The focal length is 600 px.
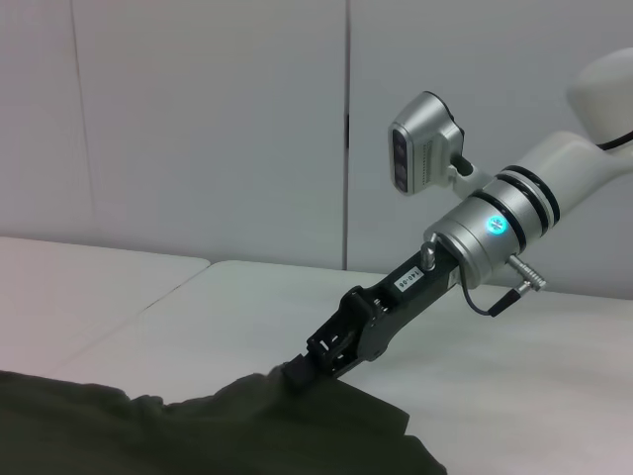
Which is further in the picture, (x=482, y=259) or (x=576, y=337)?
(x=576, y=337)

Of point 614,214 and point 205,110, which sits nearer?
point 614,214

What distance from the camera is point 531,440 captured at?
1.440 feet

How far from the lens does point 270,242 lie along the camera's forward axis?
83.4 cm

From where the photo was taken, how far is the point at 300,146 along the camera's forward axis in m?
0.781

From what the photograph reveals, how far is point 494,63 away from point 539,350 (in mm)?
324

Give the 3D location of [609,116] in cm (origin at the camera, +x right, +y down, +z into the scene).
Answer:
(22.0, -9.2, 44.7)

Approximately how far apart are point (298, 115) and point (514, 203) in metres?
0.386

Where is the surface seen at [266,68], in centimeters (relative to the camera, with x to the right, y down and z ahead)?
(-5.5, -21.8, 76.3)

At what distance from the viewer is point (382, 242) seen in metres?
0.786

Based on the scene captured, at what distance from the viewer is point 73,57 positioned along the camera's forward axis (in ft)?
2.756

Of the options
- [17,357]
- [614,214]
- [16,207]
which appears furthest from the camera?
[16,207]

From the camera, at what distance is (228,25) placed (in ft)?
2.498

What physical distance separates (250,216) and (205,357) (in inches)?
11.94

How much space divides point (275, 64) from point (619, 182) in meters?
0.429

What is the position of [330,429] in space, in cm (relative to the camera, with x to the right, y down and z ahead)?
(1.5, 13.2, 42.4)

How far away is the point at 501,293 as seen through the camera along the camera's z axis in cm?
71.7

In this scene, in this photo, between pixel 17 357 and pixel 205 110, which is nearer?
pixel 17 357

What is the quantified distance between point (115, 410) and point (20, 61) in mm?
617

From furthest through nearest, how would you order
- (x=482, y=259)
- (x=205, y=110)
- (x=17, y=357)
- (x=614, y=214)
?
(x=205, y=110), (x=614, y=214), (x=17, y=357), (x=482, y=259)

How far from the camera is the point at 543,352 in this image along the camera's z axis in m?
0.570

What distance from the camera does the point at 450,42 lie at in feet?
2.269

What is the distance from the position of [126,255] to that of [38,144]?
216 millimetres
